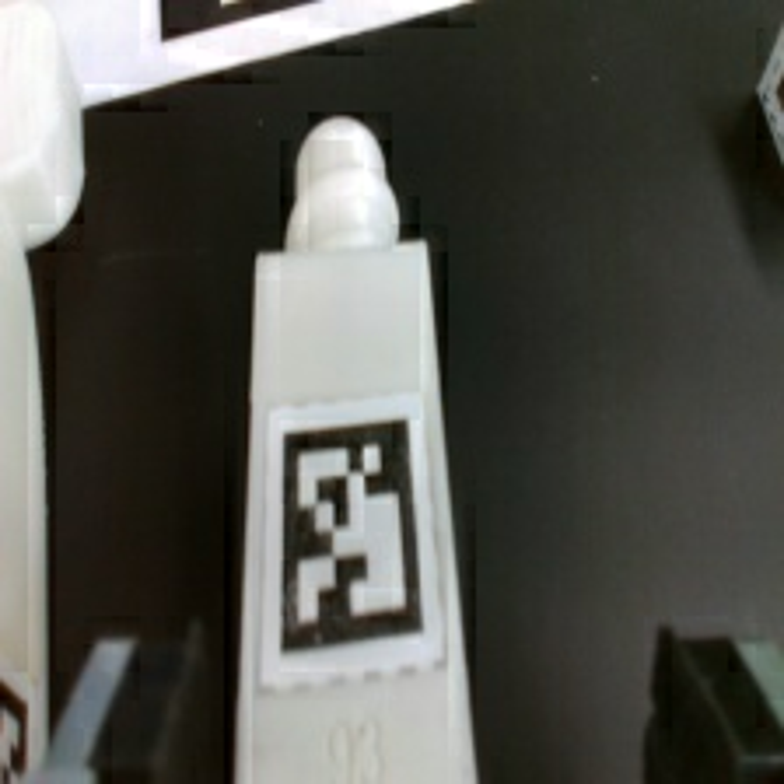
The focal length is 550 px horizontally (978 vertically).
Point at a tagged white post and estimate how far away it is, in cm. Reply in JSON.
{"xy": [351, 386], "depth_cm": 8.7}
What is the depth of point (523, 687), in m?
0.104
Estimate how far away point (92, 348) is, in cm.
12.6
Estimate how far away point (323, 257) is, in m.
0.095
